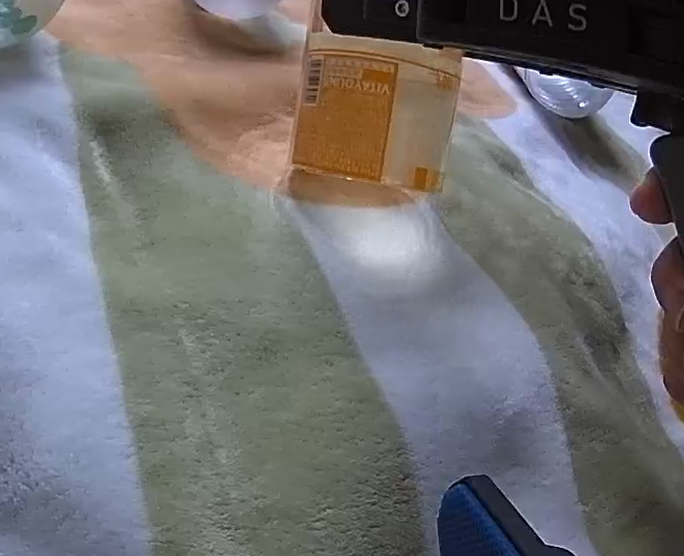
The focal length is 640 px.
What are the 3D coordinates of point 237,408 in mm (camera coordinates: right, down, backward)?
(-26, 33, -158)

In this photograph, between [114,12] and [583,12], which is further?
[114,12]

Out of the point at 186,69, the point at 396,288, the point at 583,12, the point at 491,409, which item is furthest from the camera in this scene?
the point at 186,69

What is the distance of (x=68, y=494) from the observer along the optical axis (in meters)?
0.12

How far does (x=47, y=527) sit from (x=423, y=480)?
0.321 ft

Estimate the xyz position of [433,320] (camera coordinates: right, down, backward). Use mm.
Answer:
(30, 13, -206)

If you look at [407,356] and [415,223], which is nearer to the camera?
[407,356]

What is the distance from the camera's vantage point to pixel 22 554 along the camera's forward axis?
11.5 centimetres

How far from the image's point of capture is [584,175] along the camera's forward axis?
1.079 ft

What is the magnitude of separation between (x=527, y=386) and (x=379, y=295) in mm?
57

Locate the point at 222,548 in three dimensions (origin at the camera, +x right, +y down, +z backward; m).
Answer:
(-0.025, 0.061, -0.134)

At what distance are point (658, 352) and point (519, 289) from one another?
87mm

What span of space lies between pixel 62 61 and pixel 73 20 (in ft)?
0.14

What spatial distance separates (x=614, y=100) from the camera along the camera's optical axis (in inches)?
17.79

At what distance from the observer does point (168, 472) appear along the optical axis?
138mm

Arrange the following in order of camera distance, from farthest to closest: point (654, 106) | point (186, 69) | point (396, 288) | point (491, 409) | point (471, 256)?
point (186, 69) → point (471, 256) → point (396, 288) → point (491, 409) → point (654, 106)

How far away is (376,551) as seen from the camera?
0.15 metres

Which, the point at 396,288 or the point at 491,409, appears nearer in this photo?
the point at 491,409

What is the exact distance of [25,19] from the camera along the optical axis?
0.723 ft

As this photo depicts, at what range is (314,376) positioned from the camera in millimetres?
174

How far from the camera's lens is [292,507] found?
147 millimetres

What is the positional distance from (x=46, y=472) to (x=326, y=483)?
0.225ft

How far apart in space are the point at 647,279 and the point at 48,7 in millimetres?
291
